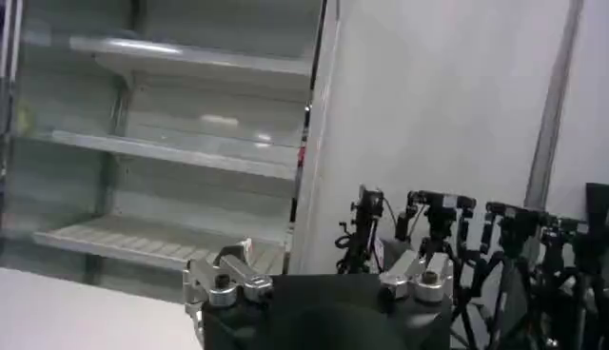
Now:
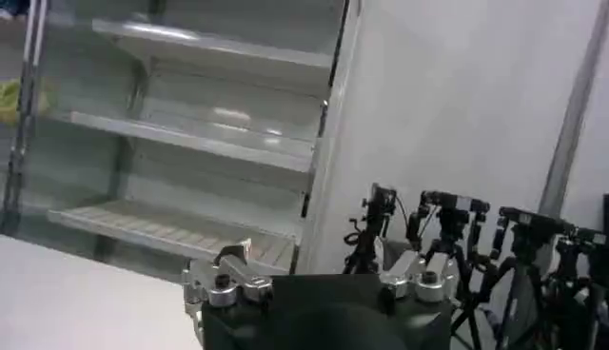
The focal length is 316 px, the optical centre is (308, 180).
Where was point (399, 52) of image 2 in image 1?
[379, 55]
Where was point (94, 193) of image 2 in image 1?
[80, 211]
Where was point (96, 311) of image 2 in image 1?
[83, 334]
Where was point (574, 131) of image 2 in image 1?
[553, 124]
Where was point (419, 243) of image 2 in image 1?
[408, 242]
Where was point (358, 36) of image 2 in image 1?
[338, 41]
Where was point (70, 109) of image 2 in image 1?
[51, 128]
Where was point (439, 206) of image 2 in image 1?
[426, 205]
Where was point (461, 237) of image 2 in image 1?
[449, 234]
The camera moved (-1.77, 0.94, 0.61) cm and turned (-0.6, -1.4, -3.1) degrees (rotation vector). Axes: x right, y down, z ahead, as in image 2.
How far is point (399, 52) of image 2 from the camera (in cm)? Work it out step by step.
In image 1: (379, 55)
Lens distortion: small
Without the rotation = (379, 55) rotated by (0.6, 1.4, 3.1) degrees = (394, 55)
Parallax in x = 394 − 399 = -5 px, too small to triangulate
Depth ≈ 149.8 cm
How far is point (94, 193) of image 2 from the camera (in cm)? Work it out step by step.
In image 1: (80, 211)
Lens distortion: small
Without the rotation = (80, 211) rotated by (0.6, 1.4, 3.1) degrees = (90, 195)
Parallax in x = 90 − 94 = -4 px, too small to triangulate
Depth ≈ 135.2 cm
